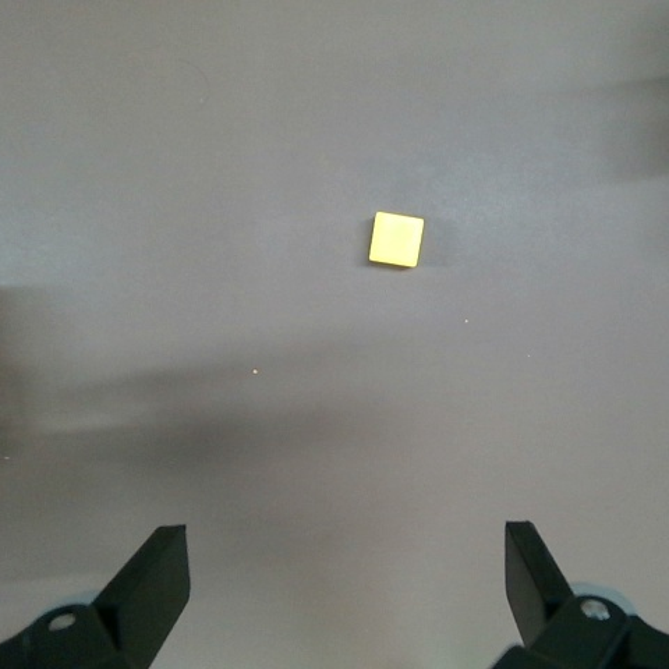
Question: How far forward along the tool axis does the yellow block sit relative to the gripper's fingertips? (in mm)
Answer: 393 mm.

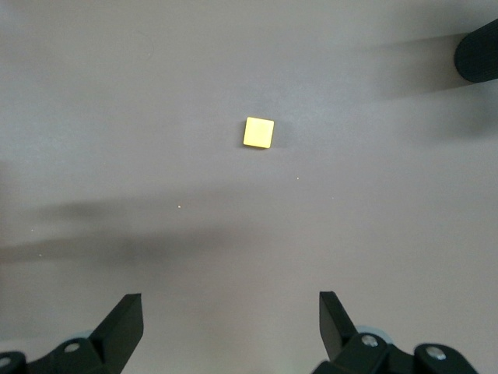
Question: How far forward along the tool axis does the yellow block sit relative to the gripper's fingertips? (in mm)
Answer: 391 mm.

